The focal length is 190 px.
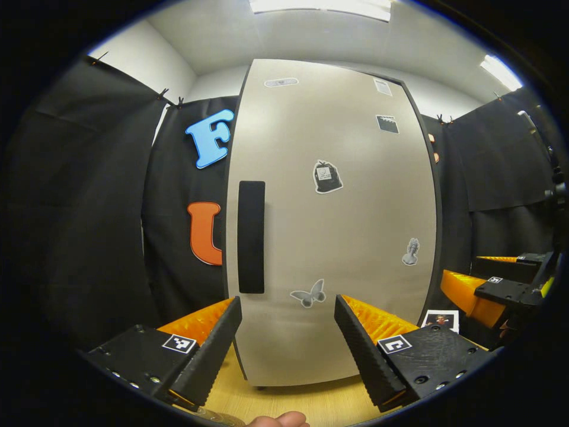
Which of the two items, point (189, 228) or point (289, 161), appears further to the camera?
point (189, 228)

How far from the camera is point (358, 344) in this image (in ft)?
0.262

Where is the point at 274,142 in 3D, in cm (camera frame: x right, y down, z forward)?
(-1.7, -13.3, 29.1)

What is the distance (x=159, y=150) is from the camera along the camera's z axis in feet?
2.656

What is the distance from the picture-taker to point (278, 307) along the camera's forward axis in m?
0.260

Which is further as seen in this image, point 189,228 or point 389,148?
point 189,228

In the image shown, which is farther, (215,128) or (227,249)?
(215,128)

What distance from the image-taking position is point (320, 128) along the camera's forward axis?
293mm

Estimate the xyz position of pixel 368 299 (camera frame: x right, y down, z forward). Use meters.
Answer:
(0.137, 0.161, 0.258)

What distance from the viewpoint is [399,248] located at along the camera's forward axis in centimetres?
26.7

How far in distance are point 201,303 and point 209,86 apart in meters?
1.661

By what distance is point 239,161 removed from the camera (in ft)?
0.945

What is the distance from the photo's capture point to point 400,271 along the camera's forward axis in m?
0.262

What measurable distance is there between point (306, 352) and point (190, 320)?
27.2cm

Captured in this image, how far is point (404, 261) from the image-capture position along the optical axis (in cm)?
26.4

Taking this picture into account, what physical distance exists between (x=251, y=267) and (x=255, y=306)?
0.076m

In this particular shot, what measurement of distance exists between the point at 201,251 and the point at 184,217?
0.191 meters

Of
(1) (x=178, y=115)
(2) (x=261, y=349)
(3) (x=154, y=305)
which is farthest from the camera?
(1) (x=178, y=115)

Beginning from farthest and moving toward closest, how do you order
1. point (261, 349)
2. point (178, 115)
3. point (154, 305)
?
point (178, 115), point (154, 305), point (261, 349)

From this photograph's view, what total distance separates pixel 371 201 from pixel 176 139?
1028 mm

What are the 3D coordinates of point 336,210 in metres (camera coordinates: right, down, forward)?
(0.079, -0.006, 0.276)

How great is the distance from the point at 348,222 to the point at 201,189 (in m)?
0.725

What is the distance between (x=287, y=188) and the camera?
11.06 inches
